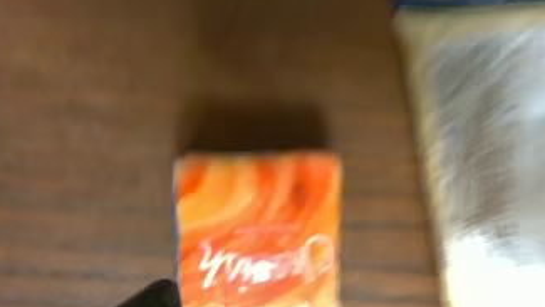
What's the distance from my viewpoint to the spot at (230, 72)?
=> about 197 millimetres
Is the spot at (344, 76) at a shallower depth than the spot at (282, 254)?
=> no
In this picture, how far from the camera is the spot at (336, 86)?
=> about 200 millimetres
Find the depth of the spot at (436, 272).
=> about 203 millimetres
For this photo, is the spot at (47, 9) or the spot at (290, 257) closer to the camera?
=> the spot at (290, 257)
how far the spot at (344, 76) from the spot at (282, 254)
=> about 72 millimetres
